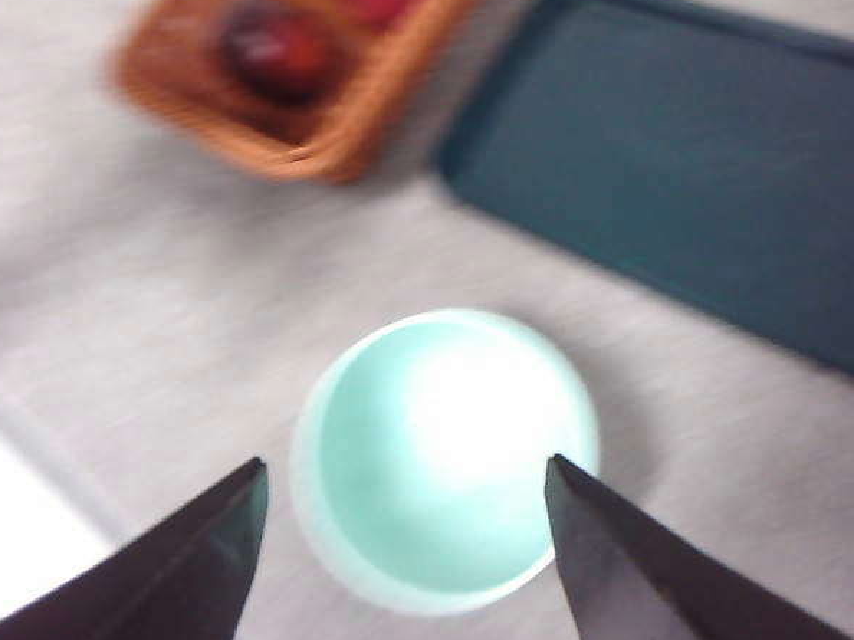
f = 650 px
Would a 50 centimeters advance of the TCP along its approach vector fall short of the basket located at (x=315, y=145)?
no
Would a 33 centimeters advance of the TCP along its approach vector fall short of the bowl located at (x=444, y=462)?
no
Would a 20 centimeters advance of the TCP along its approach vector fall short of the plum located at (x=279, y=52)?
yes
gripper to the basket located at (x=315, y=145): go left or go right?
left
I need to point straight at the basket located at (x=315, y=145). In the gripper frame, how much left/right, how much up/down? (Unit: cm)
4.6 centimeters to the left / 3.7 centimeters up
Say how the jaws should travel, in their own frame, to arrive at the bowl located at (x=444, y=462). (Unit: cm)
1.8 centimeters to the right / 10.3 centimeters down / 16.1 centimeters forward
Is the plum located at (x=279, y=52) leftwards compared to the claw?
yes
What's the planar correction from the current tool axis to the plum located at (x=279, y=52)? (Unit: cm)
7.4 centimeters to the left / 8.1 centimeters up
